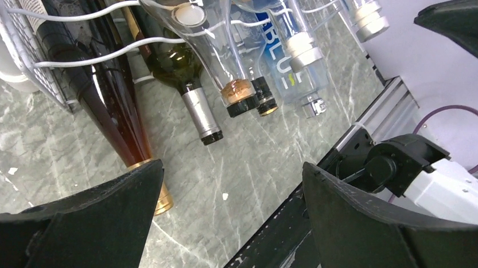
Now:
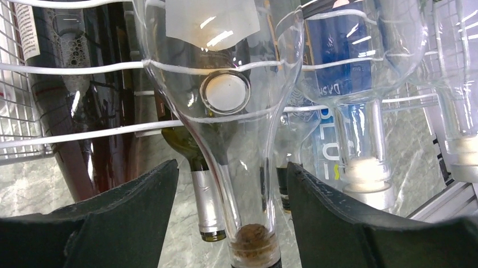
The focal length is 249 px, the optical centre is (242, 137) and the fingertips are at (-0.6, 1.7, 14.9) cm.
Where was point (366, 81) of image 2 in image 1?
out of view
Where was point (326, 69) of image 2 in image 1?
out of view
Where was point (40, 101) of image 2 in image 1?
[59, 61]
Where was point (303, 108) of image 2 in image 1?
[249, 24]
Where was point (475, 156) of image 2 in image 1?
[365, 19]
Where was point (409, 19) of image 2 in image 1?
out of view
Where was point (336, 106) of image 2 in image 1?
[268, 10]
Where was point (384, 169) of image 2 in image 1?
[310, 36]
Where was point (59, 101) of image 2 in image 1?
[73, 59]
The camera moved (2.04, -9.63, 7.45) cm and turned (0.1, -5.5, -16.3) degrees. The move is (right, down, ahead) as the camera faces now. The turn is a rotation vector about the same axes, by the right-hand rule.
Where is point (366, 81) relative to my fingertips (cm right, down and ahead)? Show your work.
In image 1: out of view, so can't triangulate
Depth ≈ 15.6 cm
Right of the camera ≈ 7.9 cm
Down from the camera ≈ -3.6 cm
From the fingertips = (right, down, depth) - fingertips = (7.9, -3.6, 15.6) - (-0.6, 1.7, 14.9) = (8.5, -5.3, 0.7) cm
Between the fingers? no
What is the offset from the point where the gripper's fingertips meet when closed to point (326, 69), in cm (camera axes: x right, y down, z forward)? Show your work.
In image 1: out of view, so can't triangulate
Depth ≈ 15.5 cm
Right of the camera = (x - centre x) · depth / focal length = (326 - 242) · 15.5 / 249 = 5.2 cm
Down from the camera = (y - centre y) · depth / focal length = (69 - 137) · 15.5 / 249 = -4.2 cm
From the fingertips = (right, down, depth) - fingertips = (5.2, -4.2, 15.5) - (-0.6, 1.7, 14.9) = (5.8, -5.9, 0.6) cm
Between the fingers? no
